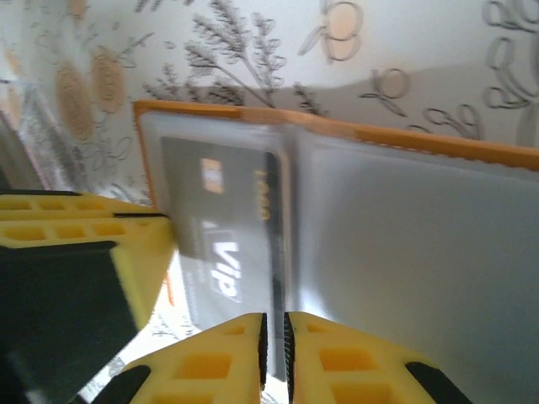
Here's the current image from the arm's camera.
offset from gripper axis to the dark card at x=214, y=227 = Left 22 mm, then up 12 mm
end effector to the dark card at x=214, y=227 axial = 36 mm
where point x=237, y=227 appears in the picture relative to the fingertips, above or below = Above
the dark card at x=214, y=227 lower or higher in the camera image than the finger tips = Higher
